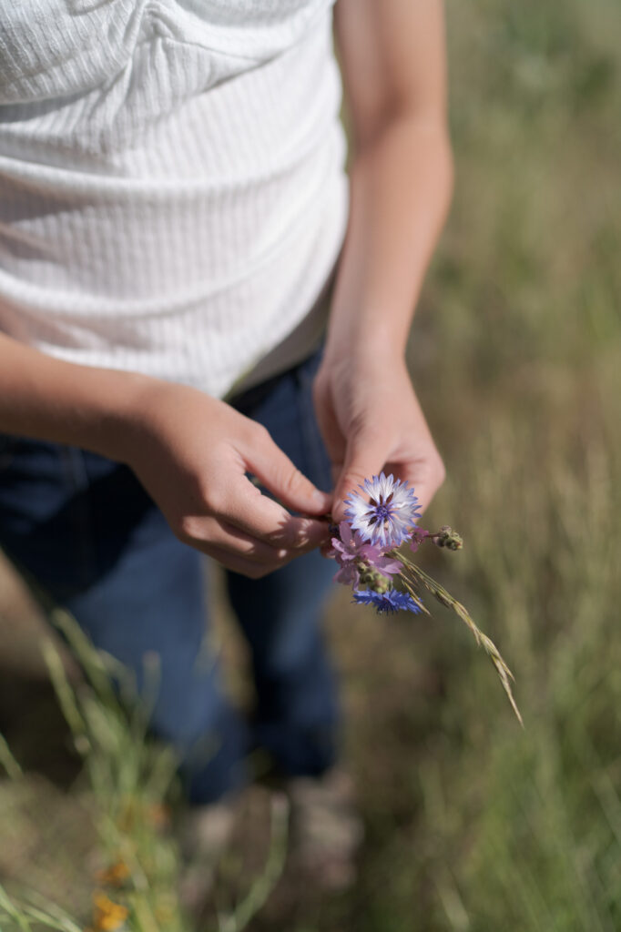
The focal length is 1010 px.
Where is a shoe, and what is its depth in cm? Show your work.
Position in the image: (324, 828)
Endpoints: (319, 777), (331, 890)
Apparent size = √((331 − 319)² + (890 − 777)²) = 114 px
Real size ≈ 18.0 cm
Distance = focal length × real size / apparent size = 1010 × 18.0 / 114 = 159.5 cm
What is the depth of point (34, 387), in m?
0.92
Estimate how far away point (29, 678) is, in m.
1.86
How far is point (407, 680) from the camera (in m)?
1.85
